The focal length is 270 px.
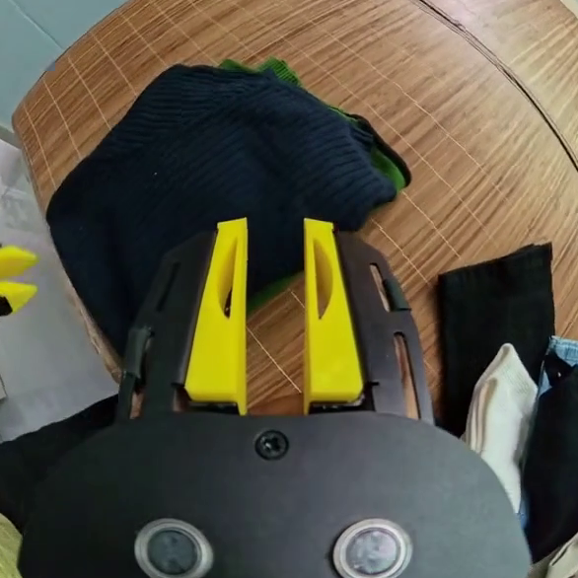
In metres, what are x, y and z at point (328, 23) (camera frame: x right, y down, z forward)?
(0.075, -0.437, 0.314)

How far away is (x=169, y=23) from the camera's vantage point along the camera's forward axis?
315mm

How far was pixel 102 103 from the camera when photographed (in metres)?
0.33

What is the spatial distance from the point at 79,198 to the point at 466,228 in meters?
0.51

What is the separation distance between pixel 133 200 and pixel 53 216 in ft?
0.49

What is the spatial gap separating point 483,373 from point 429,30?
569mm

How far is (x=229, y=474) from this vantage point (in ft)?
0.15

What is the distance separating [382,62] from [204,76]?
10.96 inches

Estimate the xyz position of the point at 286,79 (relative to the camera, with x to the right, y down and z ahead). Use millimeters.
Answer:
(-1, -285, 304)

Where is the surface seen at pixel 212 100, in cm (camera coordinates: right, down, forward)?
(-8.6, -20.8, 25.0)

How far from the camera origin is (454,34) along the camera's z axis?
0.30m

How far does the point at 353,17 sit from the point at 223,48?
9.43 inches

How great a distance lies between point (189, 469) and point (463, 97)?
0.52 meters

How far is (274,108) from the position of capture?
0.26 metres

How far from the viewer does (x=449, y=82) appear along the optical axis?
1.029 ft

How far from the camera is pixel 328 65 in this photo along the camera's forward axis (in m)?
0.32

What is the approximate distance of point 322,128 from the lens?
260 mm

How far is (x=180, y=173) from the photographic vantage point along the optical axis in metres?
0.26
